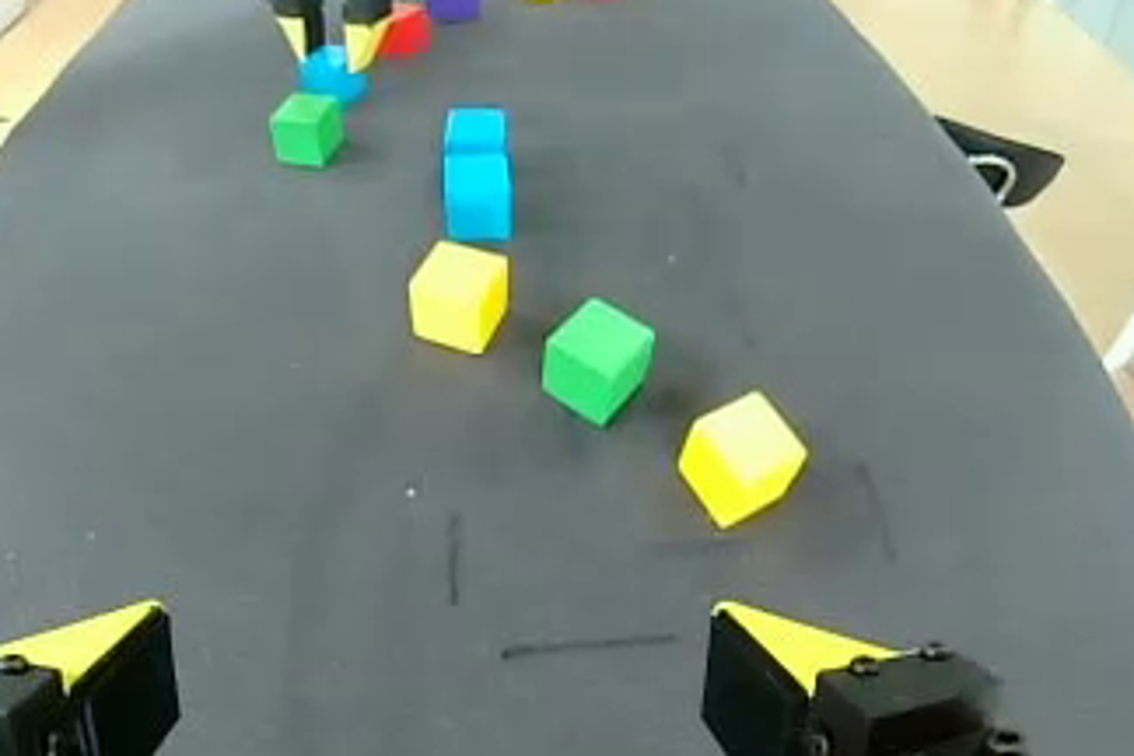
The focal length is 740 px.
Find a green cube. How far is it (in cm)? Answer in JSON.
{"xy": [603, 348], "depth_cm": 26.7}
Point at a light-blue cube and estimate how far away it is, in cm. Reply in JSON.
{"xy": [481, 180], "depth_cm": 33.7}
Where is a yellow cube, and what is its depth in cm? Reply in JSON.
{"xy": [743, 453], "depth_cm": 23.4}
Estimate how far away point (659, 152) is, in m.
0.402
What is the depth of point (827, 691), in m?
0.066
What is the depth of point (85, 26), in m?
2.553
